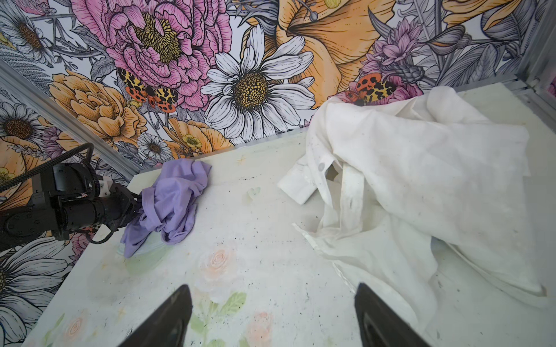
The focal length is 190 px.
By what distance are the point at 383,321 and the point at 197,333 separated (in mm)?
367

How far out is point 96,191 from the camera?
1.381 ft

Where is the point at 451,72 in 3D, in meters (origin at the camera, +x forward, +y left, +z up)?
(0.419, -0.385, 0.225)

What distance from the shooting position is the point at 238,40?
42.3 centimetres

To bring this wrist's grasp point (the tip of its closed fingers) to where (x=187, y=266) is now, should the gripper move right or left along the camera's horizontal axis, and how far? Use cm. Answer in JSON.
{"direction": "left", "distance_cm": 18.1}

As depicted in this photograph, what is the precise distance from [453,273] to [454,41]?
0.408 metres

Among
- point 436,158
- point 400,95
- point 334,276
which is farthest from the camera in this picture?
point 400,95

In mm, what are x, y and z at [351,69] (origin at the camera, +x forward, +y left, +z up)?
(437, -177, 242)

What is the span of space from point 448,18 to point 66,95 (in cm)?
97.4

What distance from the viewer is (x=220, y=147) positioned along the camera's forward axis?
2.208ft

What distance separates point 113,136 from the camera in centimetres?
70.3

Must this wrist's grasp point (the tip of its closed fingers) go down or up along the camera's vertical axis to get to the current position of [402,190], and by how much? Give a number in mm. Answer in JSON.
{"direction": "up", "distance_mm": 43}

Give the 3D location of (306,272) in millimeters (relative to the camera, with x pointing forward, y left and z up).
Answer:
(319, -56, -135)

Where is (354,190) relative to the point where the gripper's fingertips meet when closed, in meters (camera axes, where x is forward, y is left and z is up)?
(0.168, -0.112, 0.043)

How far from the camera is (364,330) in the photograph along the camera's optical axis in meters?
0.083

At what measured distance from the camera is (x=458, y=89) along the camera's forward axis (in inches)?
16.83

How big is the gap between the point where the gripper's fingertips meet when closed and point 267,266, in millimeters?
271

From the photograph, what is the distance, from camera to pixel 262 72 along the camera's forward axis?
46.5cm

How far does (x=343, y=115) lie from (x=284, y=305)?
0.943ft

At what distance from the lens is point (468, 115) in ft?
1.028

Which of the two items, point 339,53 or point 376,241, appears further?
point 339,53

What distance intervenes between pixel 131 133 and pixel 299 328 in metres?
0.758

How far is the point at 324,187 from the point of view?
0.930 feet

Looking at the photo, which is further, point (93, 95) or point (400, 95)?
point (93, 95)

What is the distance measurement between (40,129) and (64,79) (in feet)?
0.601

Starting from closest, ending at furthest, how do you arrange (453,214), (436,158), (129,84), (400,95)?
(453,214)
(436,158)
(400,95)
(129,84)

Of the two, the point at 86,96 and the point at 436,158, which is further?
the point at 86,96
